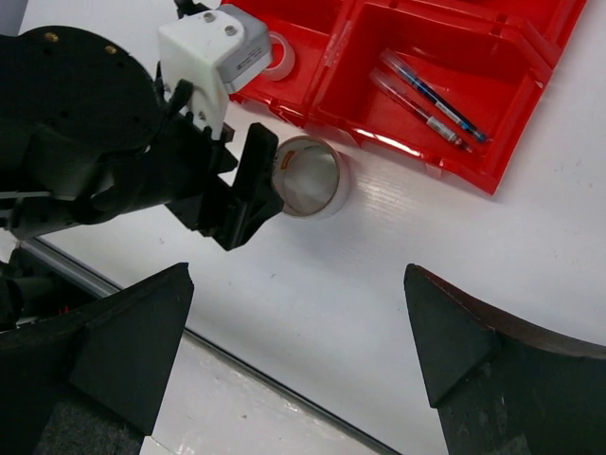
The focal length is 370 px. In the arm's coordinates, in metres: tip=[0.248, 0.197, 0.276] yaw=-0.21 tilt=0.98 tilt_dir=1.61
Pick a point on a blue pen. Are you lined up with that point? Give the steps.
Blue pen: pixel (390, 57)
Spot straight below the gripper: (390, 258)
Gap right in the image ≈ 0.005 m
Gap up in the image ≈ 0.211 m
Image right, in the arm's axes = (cos(yaw), sin(yaw)) = (cos(-0.21), sin(-0.21)) = (0.978, -0.208)
Image up, in the arm's axes = (-sin(yaw), cos(yaw)) = (0.208, 0.978)
Move = gap right × image right + gap up × image up = 0.005 × (0.978, -0.208) + 0.211 × (0.208, 0.978) = (0.049, 0.205) m
Target = tip + move = (0.248, 0.197) + (0.049, 0.205) = (0.297, 0.402) m
Distance to move = √(0.049² + 0.205²) = 0.211 m
Lined up (within 0.02 m)? 0.211 ≥ 0.02, so no
